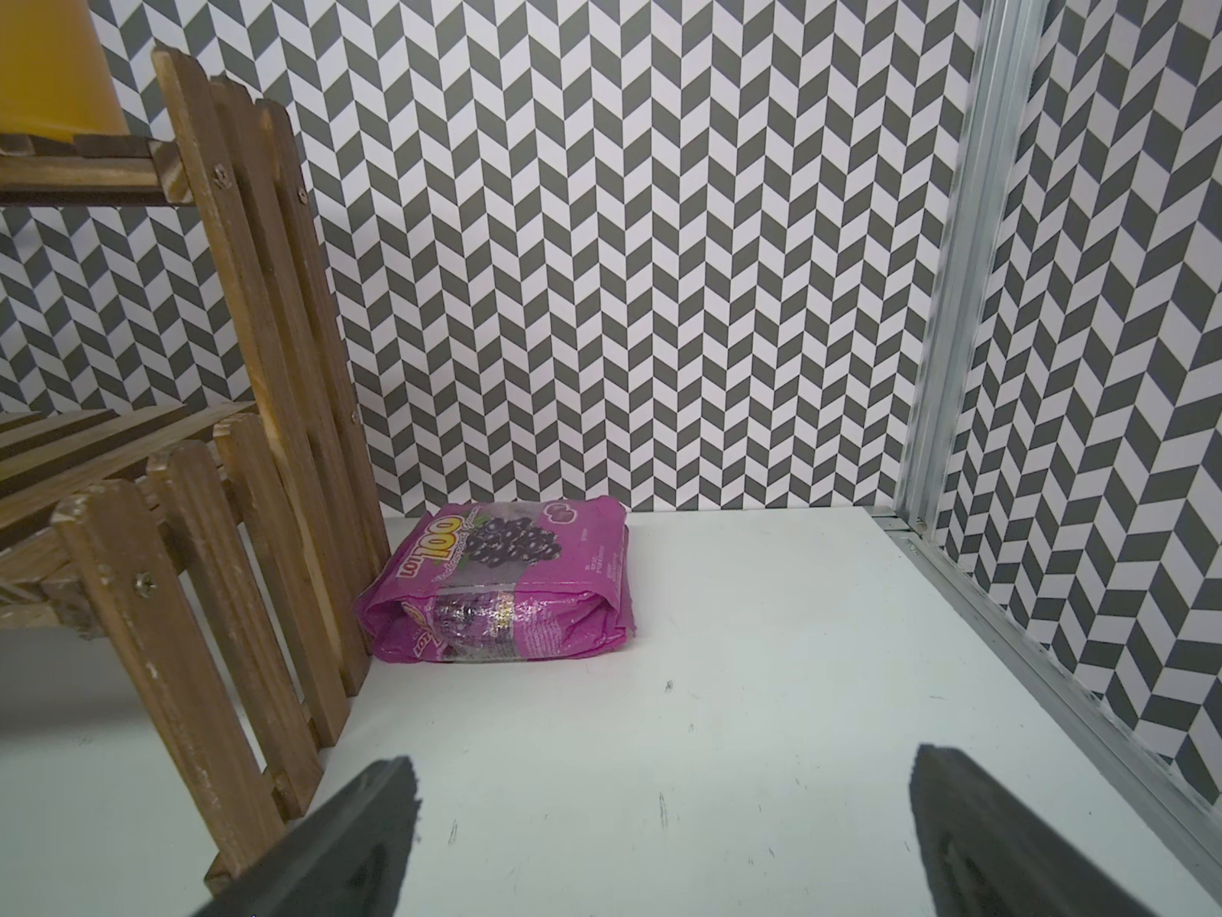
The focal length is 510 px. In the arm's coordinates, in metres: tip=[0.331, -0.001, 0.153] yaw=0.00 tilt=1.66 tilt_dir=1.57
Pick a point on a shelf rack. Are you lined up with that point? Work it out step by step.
Shelf rack: pixel (238, 508)
Where the gripper would land, going straight down: below the image
Gap right in the image ≈ -0.175 m
Gap up in the image ≈ 0.130 m
Image right, in the arm's axes = (cos(yaw), sin(yaw)) = (cos(0.00), sin(0.00)) = (1.000, 0.000)
Image up, in the arm's axes = (-sin(yaw), cos(yaw)) = (0.000, 1.000)
Move = gap right * image right + gap up * image up = -0.175 * (1.000, 0.000) + 0.130 * (0.000, 1.000) = (-0.175, 0.130) m
New position = tip + move = (0.331, -0.001) + (-0.175, 0.130) = (0.156, 0.129) m
Distance to move = sqrt((-0.175)^2 + 0.130^2) = 0.218 m
Lined up (within 0.02 m)? 0.218 >= 0.02, so no
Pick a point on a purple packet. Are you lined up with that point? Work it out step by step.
Purple packet: pixel (499, 588)
Where the gripper would land, going straight down: below the image
Gap right in the image ≈ -0.088 m
Gap up in the image ≈ 0.205 m
Image right, in the arm's axes = (cos(yaw), sin(yaw)) = (cos(0.00), sin(0.00)) = (1.000, 0.000)
Image up, in the arm's axes = (-sin(yaw), cos(yaw)) = (0.000, 1.000)
Move = gap right * image right + gap up * image up = -0.088 * (1.000, 0.000) + 0.205 * (0.000, 1.000) = (-0.088, 0.205) m
New position = tip + move = (0.331, -0.001) + (-0.088, 0.205) = (0.243, 0.204) m
Distance to move = sqrt((-0.088)^2 + 0.205^2) = 0.223 m
Lined up (within 0.02 m)? 0.223 >= 0.02, so no
